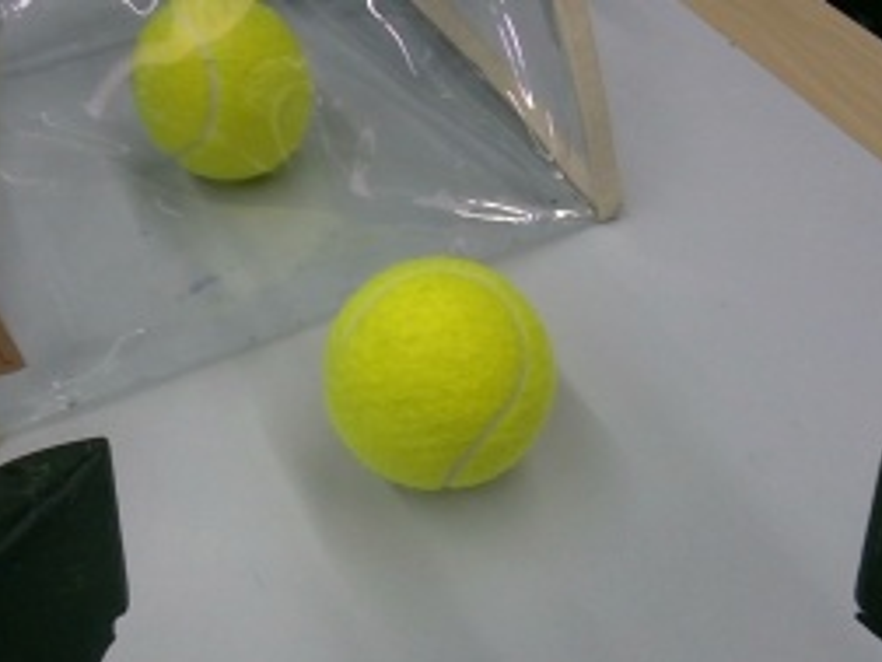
Operator: Determine whether the tennis ball at pixel (x=439, y=366) is narrower than 0.09 m. Return a boolean.
Robot: true
